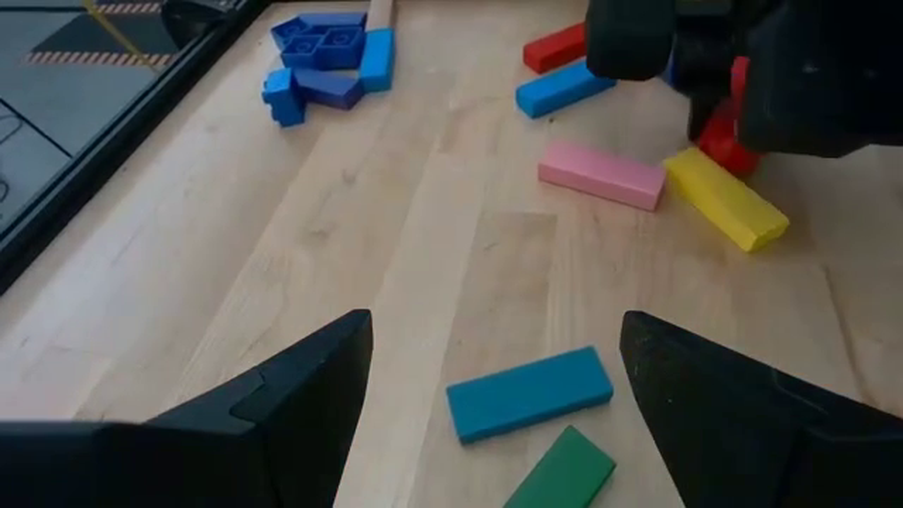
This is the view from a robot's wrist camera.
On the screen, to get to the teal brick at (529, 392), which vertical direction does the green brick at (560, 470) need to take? up
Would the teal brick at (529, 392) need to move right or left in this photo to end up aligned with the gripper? left
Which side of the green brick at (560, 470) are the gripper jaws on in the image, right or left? left
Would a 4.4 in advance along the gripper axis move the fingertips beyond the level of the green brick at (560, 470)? yes
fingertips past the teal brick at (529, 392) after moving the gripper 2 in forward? no
